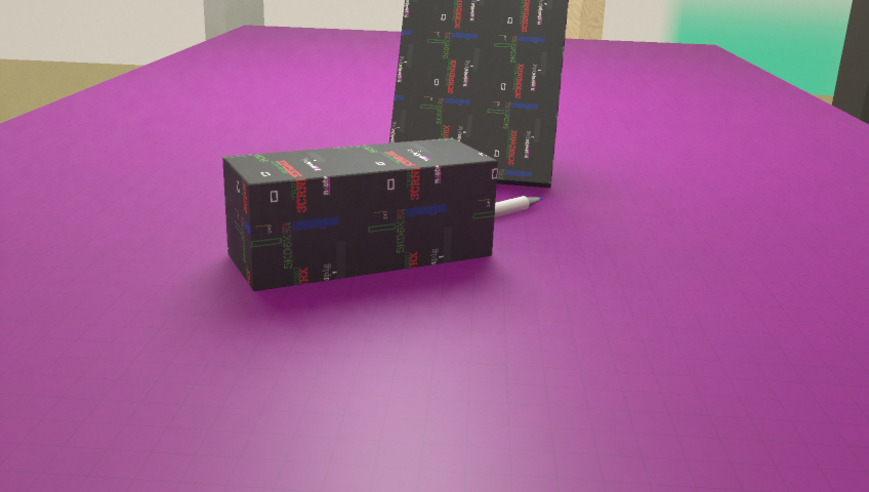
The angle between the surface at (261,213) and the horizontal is 90 degrees.
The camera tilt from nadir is 69 degrees.
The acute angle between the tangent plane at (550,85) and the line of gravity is 25 degrees.
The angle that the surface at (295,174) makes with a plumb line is 89 degrees.
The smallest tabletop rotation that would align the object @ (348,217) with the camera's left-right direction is 26 degrees.
